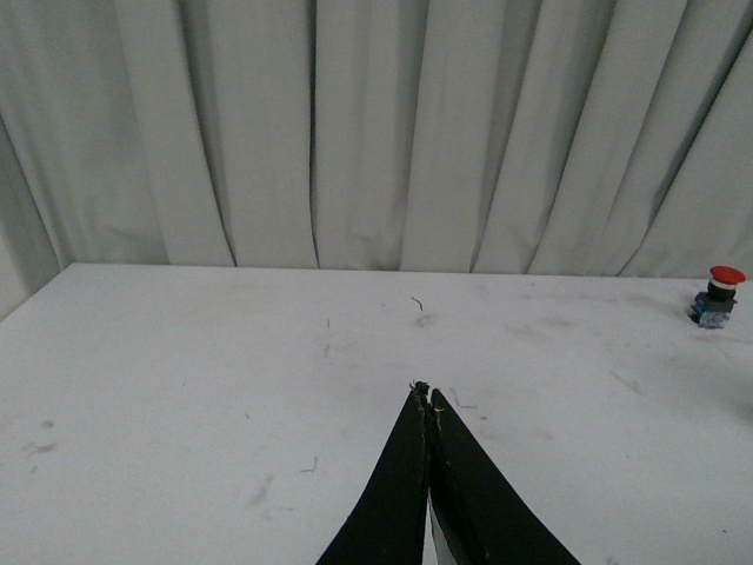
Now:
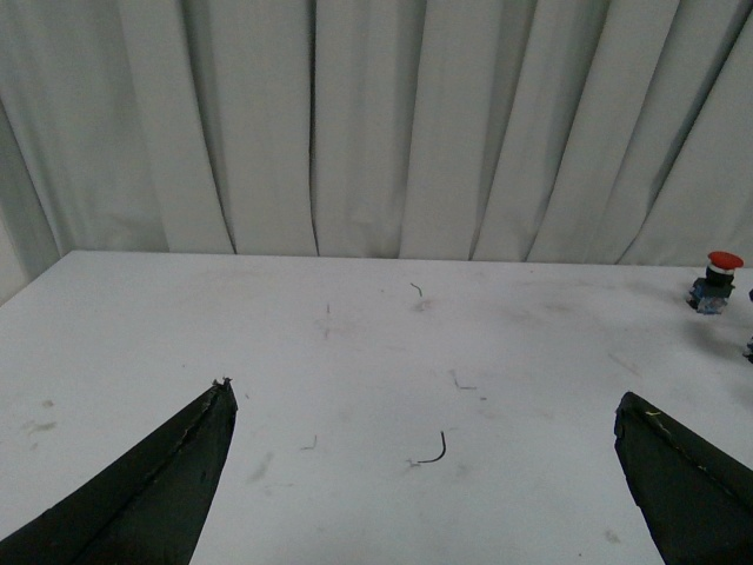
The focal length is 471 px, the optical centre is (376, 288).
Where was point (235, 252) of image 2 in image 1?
[236, 265]
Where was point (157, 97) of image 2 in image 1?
[156, 112]
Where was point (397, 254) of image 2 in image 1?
[397, 267]
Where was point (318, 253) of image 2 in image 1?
[318, 266]
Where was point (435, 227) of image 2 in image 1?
[436, 240]
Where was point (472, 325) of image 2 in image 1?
[473, 341]
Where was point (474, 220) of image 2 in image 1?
[475, 233]
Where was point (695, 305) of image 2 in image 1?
[697, 319]
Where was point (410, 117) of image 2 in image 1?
[410, 131]
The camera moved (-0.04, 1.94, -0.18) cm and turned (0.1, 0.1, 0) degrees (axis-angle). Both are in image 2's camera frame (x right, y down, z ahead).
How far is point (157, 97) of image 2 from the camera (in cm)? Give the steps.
Same point in image 1: (156, 112)
Lens distortion: small
Without the rotation = (156, 112) rotated by (-0.1, -0.1, 0) degrees = (155, 113)
Disparity in y = 113 - 97 = 16 px
Pixels from centre = 113 - 288 = -175 px
Depth = (focal length * move down - pixels from centre * move ahead) / disparity = (471 * 1.94 - (-175) * (-0.18)) / 16 = (913.74 - 31.5) / 16 = 882.24 / 16 = 55.1 cm
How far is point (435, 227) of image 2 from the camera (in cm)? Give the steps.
Same point in image 1: (436, 240)
Lens distortion: small
Without the rotation = (436, 240) rotated by (-0.1, -0.1, 0) degrees = (435, 241)
Disparity in y = 241 - 227 = 14 px
Pixels from centre = 241 - 288 = -47 px
Depth = (focal length * move down - pixels from centre * move ahead) / disparity = (471 * 1.94 - (-47) * (-0.18)) / 14 = (913.74 - 8.46) / 14 = 905.28 / 14 = 64.7 cm
